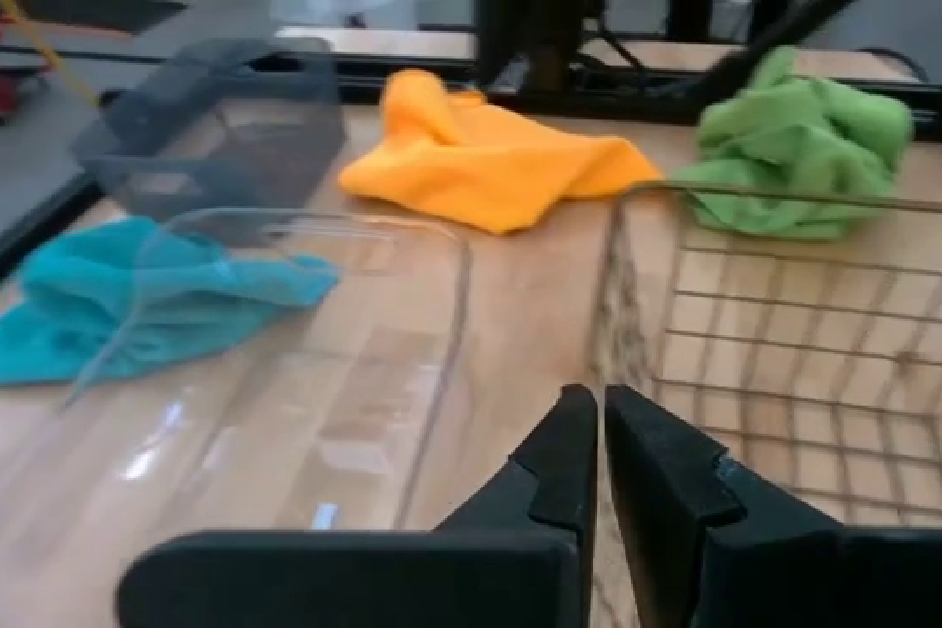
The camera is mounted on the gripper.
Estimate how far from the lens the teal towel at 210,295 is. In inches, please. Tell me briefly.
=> Maybe 13.8 inches.
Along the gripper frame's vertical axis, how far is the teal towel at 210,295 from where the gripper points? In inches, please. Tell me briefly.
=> Move the gripper 2.0 inches down.
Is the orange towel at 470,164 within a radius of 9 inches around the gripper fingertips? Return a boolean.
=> false
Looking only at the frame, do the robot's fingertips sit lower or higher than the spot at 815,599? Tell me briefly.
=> The robot's fingertips are higher in the frame.
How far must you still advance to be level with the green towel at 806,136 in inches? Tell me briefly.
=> 11.4 inches in the pointing direction.
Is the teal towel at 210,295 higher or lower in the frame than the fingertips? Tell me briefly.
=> The teal towel at 210,295 is higher in the frame.
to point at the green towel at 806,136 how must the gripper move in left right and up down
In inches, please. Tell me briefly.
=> I'd say 6.4 inches to the right and 1.7 inches up.
